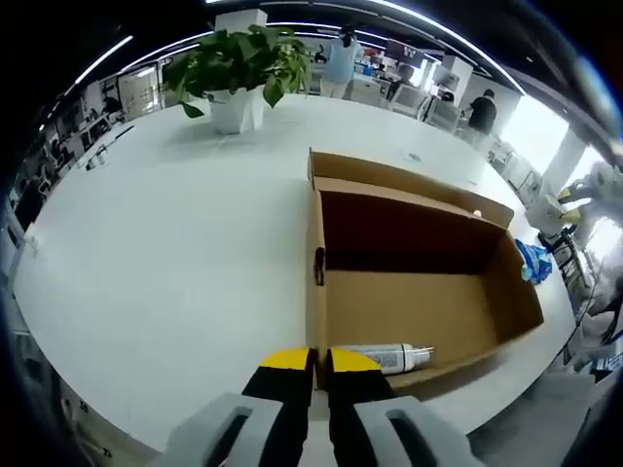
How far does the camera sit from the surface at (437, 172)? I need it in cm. Maybe 45.5 cm.
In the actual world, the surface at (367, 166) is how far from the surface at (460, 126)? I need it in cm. approx 328.6 cm
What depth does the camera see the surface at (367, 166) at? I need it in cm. It's 30.6 cm away.
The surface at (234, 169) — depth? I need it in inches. Roughly 12.9 in.
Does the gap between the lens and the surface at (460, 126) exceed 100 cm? Yes.
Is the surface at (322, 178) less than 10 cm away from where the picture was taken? No.
